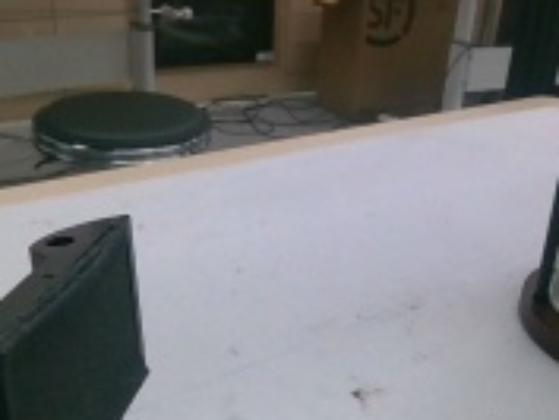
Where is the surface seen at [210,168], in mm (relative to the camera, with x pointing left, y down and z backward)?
(47, -28, -489)

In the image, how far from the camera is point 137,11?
1.968 metres

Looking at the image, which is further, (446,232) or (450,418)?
(446,232)

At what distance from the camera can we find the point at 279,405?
0.263m

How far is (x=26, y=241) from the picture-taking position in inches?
14.92

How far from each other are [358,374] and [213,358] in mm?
61

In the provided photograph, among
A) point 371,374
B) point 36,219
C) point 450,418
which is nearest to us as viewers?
point 450,418

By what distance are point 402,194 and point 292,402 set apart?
0.751 ft

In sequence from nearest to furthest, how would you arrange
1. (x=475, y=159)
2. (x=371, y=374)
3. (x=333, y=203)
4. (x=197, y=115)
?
(x=371, y=374), (x=333, y=203), (x=475, y=159), (x=197, y=115)

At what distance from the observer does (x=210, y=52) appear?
9.391 ft

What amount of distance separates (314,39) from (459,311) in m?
2.865

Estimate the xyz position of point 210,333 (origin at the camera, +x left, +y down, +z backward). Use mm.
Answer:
(30, 55, -305)

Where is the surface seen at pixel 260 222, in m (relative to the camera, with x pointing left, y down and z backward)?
(0.010, 0.008, -0.411)

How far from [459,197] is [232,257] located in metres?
0.178

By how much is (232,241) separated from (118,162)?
2.757 feet

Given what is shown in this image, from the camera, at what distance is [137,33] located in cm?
198.8

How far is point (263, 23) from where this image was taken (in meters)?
2.941

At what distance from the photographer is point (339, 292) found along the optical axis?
0.344 meters

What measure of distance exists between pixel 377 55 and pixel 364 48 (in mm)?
67

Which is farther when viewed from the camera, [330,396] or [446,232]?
[446,232]

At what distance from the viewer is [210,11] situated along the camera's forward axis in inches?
110.16

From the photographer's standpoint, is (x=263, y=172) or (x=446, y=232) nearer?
(x=446, y=232)

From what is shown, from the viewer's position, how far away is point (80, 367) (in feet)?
0.262
